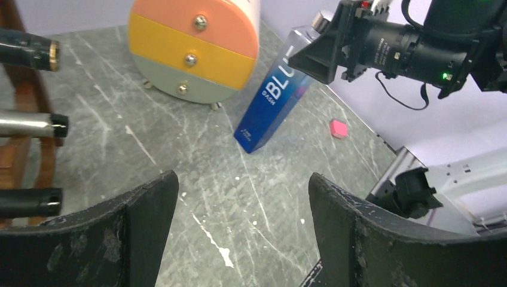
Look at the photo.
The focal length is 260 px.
Input: Relative to the blue bottle, is the gripper on the right or the left in this photo?
1: left
2: right
Output: 1
Input: Relative to the blue bottle, which way is the black cap @ column 58, row 119 in the photo: right or left?
1: right
2: left
Output: 2
